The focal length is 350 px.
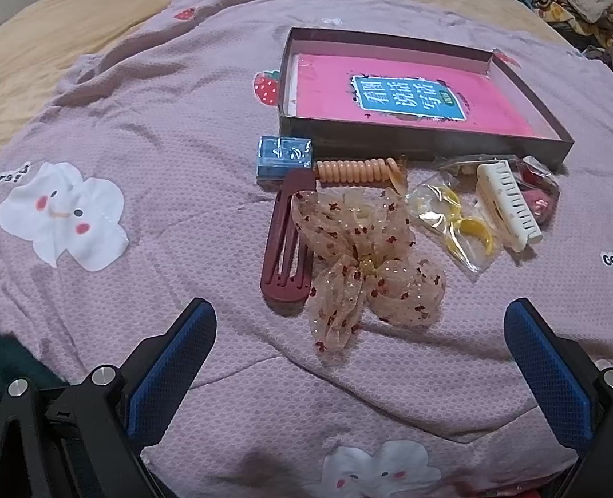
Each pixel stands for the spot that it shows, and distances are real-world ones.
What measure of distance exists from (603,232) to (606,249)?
22 mm

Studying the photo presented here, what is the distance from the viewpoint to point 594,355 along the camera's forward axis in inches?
7.92

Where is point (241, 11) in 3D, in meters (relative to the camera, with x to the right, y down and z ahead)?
(-0.125, -0.395, 0.493)

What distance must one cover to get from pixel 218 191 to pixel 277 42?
0.28 meters

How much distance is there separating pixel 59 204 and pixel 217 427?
213 mm

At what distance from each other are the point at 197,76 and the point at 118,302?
0.28m

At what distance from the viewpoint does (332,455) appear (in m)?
0.19

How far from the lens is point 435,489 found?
0.682ft

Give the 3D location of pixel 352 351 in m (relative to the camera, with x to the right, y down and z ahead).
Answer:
(0.026, 0.061, 0.204)

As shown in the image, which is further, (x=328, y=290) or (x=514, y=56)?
(x=514, y=56)

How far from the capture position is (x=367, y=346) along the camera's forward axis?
0.21 metres

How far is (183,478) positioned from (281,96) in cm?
29.9

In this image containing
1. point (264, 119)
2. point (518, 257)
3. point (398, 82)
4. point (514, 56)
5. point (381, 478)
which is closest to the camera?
point (381, 478)

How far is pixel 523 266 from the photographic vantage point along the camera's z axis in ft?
0.79

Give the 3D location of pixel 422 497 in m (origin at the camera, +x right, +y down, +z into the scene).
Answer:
(0.078, 0.194, 0.210)

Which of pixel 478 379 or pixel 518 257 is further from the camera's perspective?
pixel 518 257

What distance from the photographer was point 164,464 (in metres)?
0.17

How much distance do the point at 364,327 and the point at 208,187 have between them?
0.522 feet

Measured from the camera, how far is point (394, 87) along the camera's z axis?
1.228 ft

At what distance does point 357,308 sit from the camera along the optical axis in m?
0.20

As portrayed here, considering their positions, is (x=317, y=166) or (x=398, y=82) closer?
(x=317, y=166)

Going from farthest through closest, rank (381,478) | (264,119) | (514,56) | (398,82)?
(514,56) > (398,82) > (264,119) > (381,478)

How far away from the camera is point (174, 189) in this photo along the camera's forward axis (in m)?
0.27
